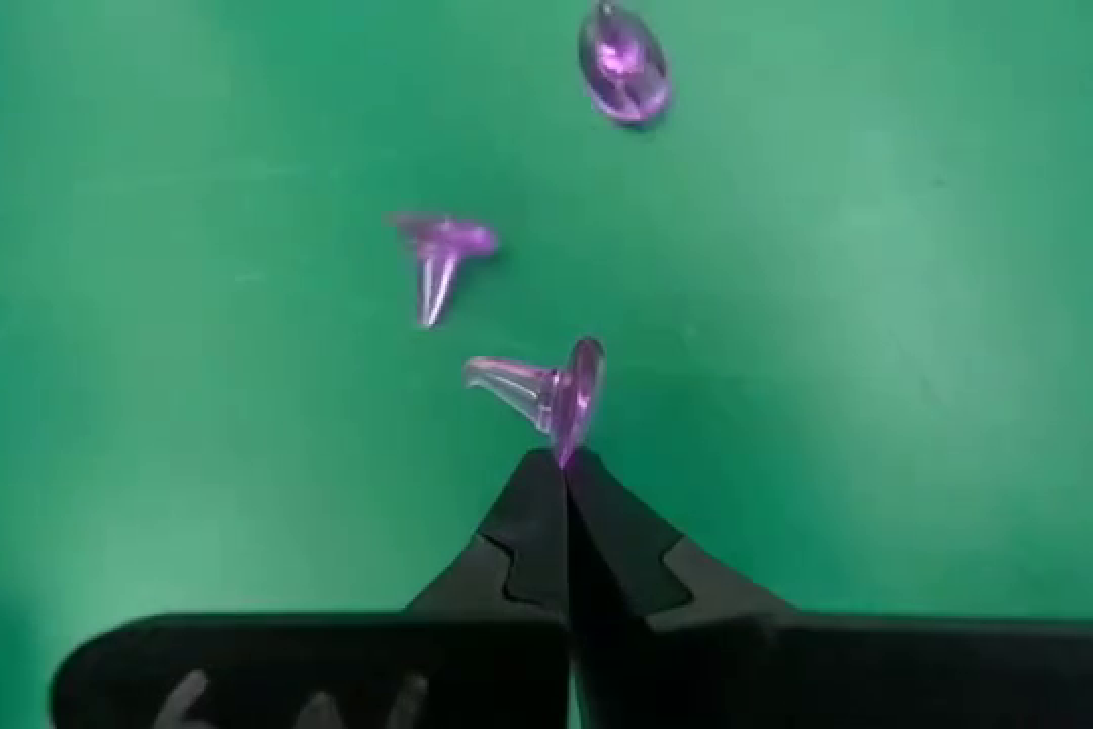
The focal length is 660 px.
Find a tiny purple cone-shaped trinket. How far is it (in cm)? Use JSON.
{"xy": [446, 239], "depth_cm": 13.5}
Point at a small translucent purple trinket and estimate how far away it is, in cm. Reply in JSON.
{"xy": [622, 57], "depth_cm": 12.5}
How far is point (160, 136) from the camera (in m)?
0.161
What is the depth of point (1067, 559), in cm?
10.4
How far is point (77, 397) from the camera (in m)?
0.166
